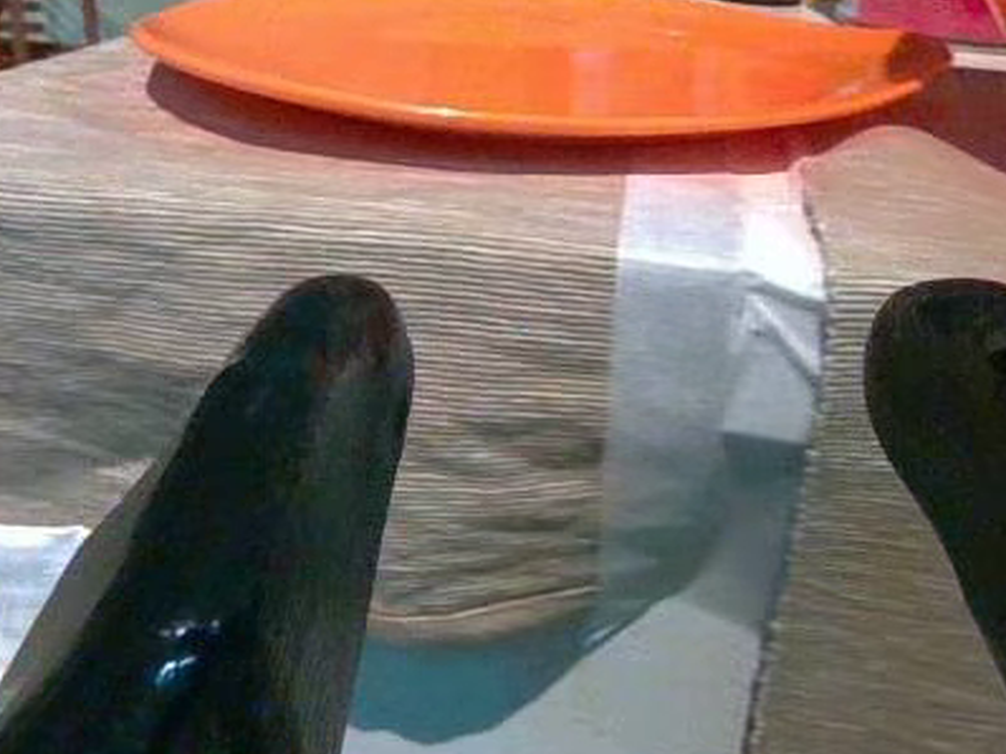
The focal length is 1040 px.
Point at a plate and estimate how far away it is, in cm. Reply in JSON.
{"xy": [514, 29], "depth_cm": 37.6}
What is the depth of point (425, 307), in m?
0.198
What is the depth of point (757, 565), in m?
0.227
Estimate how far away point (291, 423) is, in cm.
7.1
